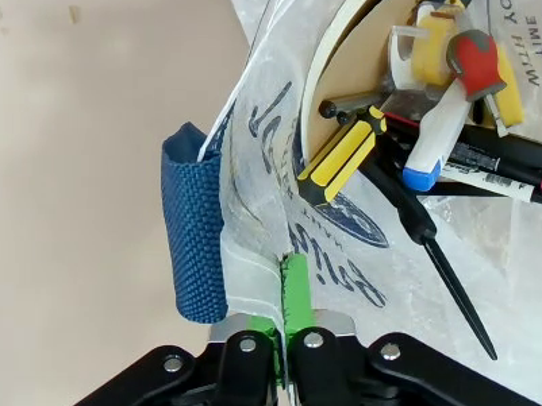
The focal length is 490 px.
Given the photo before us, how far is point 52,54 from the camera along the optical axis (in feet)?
0.997

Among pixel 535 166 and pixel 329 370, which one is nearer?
pixel 329 370

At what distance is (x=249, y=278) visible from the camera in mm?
148

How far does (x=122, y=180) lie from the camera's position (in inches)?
13.24

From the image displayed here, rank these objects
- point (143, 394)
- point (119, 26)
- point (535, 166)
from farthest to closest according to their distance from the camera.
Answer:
point (119, 26) > point (535, 166) > point (143, 394)

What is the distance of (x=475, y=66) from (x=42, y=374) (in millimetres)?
389

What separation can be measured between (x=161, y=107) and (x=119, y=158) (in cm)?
4.7

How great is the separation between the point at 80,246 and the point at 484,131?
285mm

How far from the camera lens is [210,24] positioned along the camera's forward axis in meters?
0.317

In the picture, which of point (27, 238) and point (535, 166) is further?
point (27, 238)

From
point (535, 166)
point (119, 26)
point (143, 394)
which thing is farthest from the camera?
point (119, 26)

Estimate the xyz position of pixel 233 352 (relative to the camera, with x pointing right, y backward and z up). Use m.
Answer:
(-0.009, -0.108, -0.034)

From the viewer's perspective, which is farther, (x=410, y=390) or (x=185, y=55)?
(x=185, y=55)

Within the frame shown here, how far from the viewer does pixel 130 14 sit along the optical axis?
1.003 ft

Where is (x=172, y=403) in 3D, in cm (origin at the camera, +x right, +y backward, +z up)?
(-2.2, -9.9, -4.4)

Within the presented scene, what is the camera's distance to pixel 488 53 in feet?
0.584

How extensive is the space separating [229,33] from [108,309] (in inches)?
8.88

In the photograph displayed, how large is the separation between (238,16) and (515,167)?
215 mm

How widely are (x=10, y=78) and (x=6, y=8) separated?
50 millimetres

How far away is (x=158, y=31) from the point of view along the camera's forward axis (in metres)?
0.312

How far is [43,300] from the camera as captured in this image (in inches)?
13.78

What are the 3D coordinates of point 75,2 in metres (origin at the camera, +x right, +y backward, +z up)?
(-0.136, -0.297, 0.135)

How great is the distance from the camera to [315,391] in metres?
0.094
